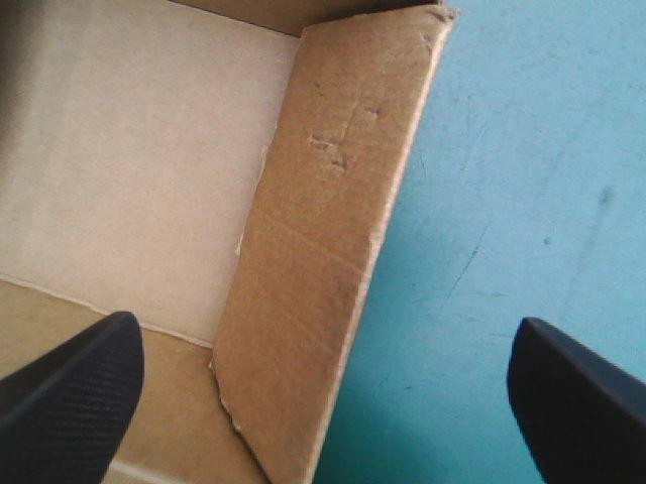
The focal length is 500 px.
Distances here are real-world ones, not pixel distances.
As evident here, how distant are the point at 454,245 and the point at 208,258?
133 mm

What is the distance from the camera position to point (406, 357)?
0.268 meters

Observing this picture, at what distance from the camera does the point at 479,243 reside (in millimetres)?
266

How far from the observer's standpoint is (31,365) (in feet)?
0.301

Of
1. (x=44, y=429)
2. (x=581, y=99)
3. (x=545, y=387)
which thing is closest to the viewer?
(x=44, y=429)

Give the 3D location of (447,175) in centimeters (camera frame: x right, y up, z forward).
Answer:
(6.7, 2.3, 26.8)

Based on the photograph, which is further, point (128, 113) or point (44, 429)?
point (128, 113)

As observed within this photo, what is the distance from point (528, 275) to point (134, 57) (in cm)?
24.1

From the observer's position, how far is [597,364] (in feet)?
0.315

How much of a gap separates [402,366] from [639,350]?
0.400ft

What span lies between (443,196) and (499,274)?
5.1 cm

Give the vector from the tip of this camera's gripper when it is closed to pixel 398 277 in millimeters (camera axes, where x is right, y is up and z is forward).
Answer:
(40, 0, 146)

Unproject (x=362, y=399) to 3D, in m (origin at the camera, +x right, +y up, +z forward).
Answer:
(0.022, -0.098, 0.271)

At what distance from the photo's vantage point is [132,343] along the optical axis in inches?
4.52

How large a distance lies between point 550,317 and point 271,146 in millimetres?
170

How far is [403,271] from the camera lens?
26.8 centimetres

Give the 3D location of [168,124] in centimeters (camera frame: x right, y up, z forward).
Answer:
(-8.4, 5.2, 27.4)

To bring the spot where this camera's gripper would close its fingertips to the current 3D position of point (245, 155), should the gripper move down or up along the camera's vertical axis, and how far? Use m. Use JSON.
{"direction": "up", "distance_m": 0.067}

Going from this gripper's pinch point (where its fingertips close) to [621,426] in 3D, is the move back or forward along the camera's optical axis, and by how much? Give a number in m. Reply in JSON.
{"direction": "back", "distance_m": 0.041}

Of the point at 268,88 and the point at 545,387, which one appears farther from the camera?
the point at 268,88

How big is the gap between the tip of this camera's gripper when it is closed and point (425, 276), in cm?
15.5

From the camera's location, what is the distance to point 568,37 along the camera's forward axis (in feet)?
0.868

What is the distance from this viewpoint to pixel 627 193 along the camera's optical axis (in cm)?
26.1

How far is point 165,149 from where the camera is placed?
0.274 meters

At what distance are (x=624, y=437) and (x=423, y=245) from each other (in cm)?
18.9

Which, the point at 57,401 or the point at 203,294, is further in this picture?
the point at 203,294

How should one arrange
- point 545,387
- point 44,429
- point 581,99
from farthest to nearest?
point 581,99 > point 545,387 > point 44,429
